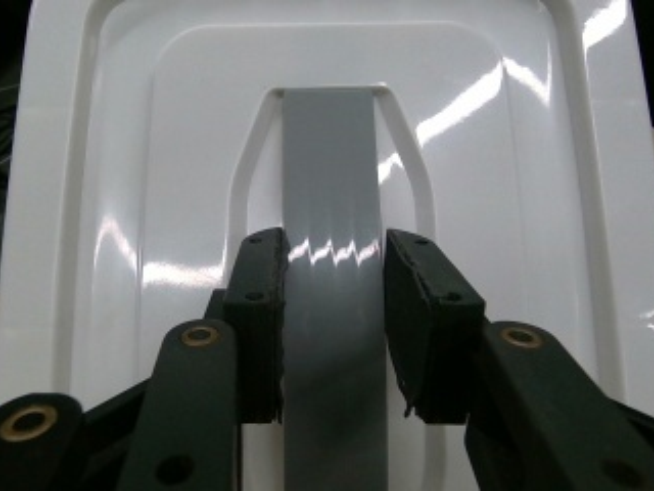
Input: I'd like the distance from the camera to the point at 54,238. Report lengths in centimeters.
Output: 10.1
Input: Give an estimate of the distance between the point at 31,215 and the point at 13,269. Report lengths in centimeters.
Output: 1.4
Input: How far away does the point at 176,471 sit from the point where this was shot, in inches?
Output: 1.8
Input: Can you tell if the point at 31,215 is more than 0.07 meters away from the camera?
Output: yes
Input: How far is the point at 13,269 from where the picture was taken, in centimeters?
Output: 9.7
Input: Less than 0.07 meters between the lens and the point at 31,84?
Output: no
